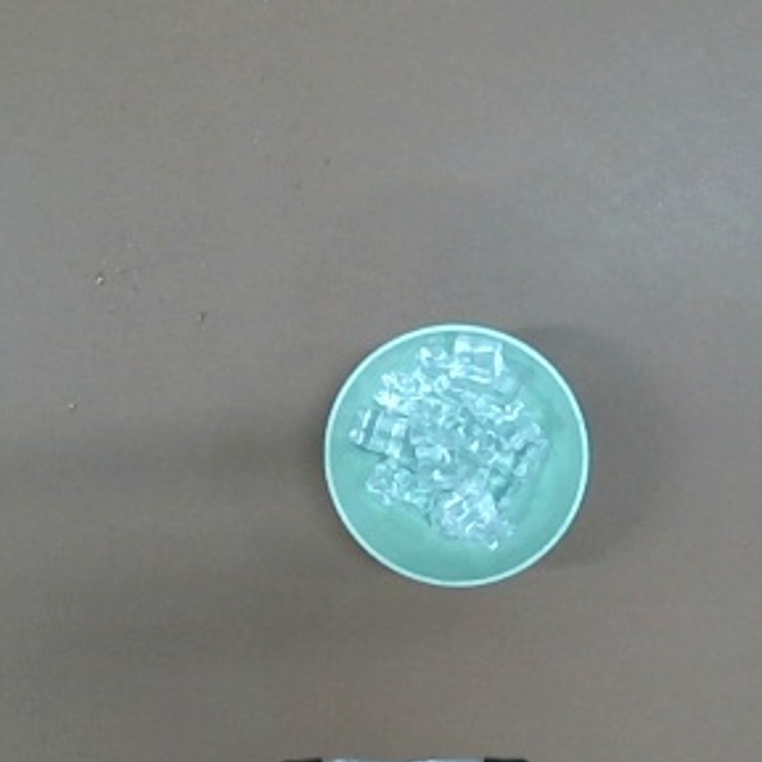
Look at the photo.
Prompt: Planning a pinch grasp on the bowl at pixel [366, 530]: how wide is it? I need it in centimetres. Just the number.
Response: 13.6

